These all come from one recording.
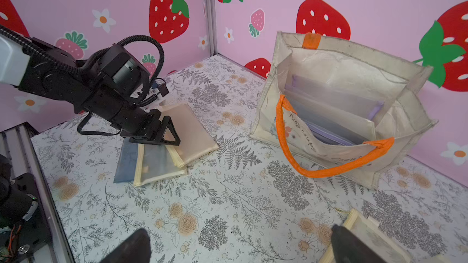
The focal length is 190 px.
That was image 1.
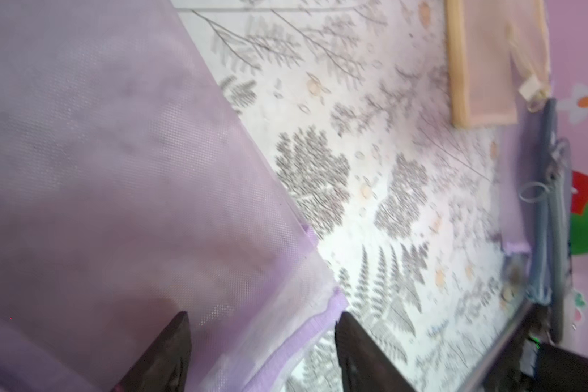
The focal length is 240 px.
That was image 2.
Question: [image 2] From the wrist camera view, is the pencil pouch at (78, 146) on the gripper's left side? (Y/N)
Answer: Y

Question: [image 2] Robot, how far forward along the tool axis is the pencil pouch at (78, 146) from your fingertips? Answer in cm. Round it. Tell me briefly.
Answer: 2 centimeters ahead.

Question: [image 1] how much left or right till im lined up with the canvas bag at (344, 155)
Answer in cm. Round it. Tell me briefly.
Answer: Maybe 18 centimeters to the right.

